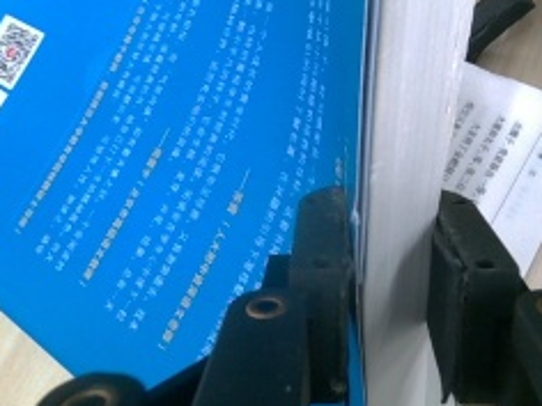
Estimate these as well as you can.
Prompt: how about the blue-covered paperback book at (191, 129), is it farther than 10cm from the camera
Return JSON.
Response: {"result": true}

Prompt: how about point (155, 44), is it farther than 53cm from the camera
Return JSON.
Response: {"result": false}

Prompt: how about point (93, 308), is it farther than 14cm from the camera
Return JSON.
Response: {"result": true}

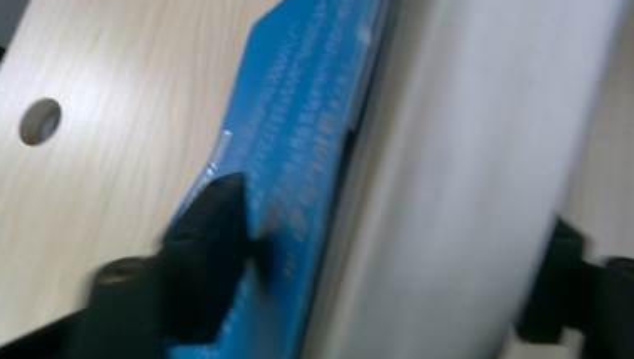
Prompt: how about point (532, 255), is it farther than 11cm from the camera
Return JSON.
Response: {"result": false}

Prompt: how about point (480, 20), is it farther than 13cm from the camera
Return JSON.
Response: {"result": false}

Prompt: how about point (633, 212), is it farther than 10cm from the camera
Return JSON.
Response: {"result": true}

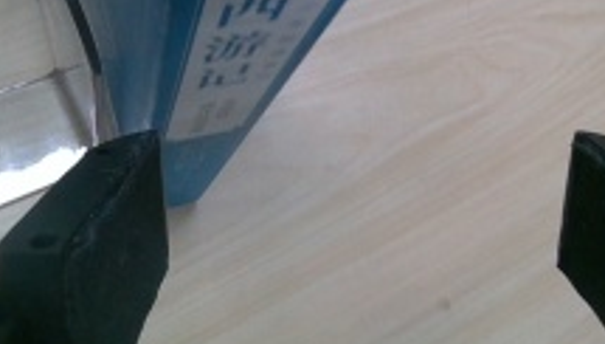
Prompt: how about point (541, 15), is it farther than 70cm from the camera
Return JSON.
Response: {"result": false}

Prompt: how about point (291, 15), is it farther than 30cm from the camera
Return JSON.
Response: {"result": false}

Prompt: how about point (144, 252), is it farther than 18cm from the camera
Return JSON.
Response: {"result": false}

